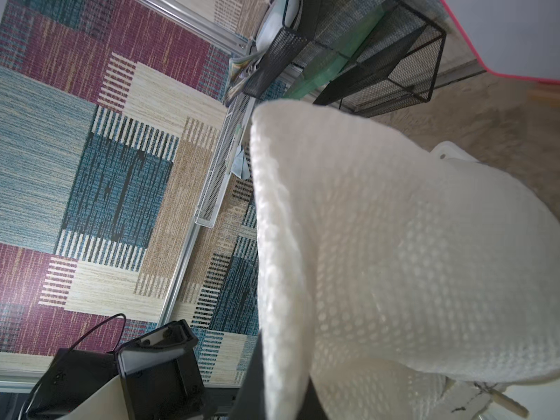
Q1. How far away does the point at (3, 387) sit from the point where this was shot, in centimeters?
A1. 61.8 centimeters

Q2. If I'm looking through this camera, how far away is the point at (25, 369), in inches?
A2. 25.7 inches

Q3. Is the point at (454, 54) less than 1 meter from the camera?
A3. yes

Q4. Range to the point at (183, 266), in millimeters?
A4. 726 millimeters

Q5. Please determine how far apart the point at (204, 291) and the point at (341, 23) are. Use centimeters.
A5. 78.9 centimeters

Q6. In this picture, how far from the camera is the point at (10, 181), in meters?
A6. 0.580 meters

